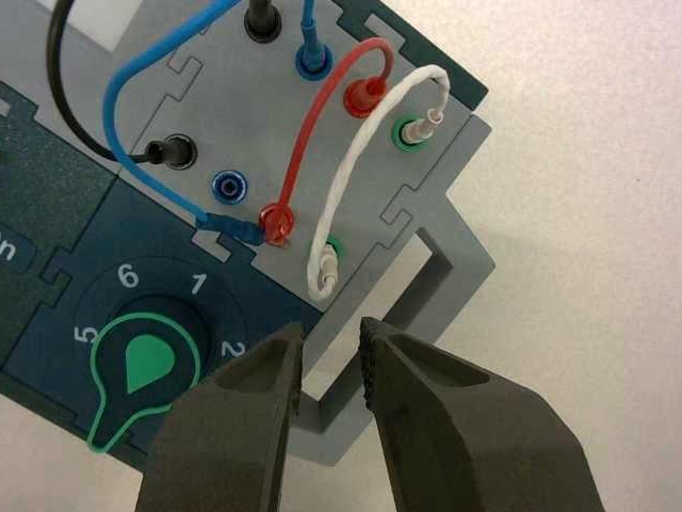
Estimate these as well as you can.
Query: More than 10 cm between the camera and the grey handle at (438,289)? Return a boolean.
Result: true
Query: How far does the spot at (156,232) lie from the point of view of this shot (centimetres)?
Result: 17.5 cm
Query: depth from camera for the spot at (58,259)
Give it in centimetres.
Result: 17.3 cm
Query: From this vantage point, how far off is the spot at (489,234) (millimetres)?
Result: 283 mm
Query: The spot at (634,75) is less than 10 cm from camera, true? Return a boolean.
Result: false
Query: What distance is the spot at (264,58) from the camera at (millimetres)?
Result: 166 mm
